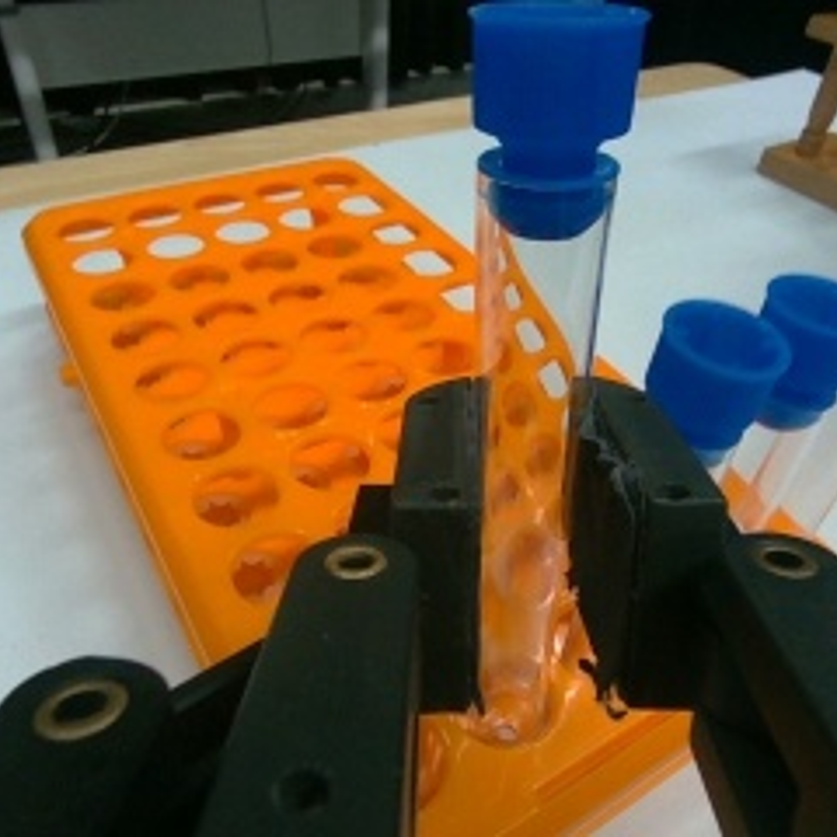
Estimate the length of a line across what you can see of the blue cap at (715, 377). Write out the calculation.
Actual size ~ 1.4 cm
Endpoints: (659, 342), (758, 403)
Size in the image = sqrt((758 - 659)**2 + (403 - 342)**2) = 116 px
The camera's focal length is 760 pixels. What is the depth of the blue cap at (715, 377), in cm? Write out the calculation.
Distance = focal length * actual size / size in the image = 760 * 1.4 / 116 = 9.2 cm
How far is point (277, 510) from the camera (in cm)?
16.2
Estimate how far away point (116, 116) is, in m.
1.957
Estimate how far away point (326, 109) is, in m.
2.106
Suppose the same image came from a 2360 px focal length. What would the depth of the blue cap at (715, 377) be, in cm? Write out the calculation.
Distance = focal length * actual size / size in the image = 2360 * 1.4 / 116 = 28.5 cm
